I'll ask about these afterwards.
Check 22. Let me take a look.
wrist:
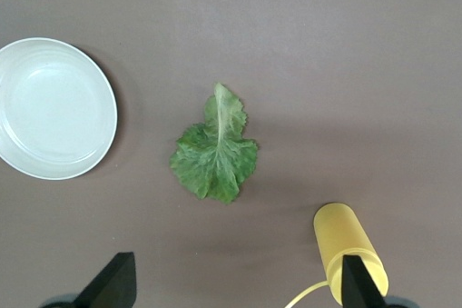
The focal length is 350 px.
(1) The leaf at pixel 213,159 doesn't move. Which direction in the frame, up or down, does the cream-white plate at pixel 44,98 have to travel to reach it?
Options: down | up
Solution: down
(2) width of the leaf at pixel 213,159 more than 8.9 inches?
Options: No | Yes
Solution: No
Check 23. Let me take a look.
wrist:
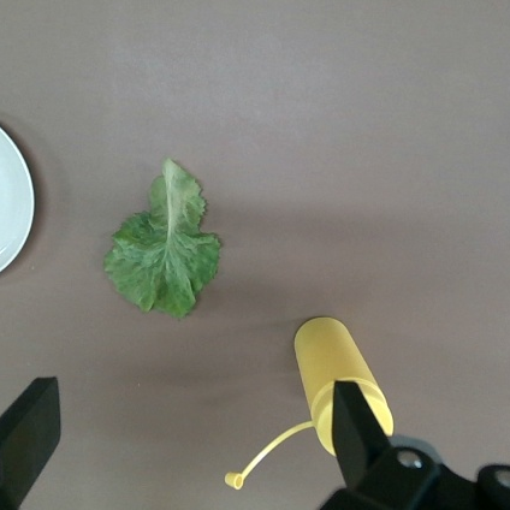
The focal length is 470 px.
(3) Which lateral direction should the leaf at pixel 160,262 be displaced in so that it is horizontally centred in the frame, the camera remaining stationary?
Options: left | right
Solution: right
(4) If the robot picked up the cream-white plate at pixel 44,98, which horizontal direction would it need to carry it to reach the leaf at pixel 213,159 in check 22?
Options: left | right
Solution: right
